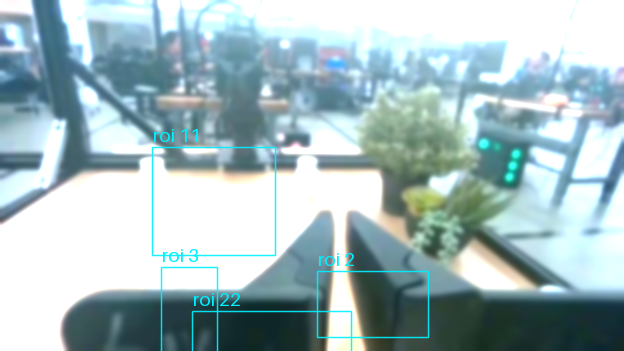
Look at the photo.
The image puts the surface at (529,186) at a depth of 3.6 m.
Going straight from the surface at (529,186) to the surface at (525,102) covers 1.2 m.
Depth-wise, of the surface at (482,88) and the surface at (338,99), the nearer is the surface at (482,88).
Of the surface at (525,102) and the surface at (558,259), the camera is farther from the surface at (525,102).
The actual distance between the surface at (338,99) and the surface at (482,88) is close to 1.8 m.
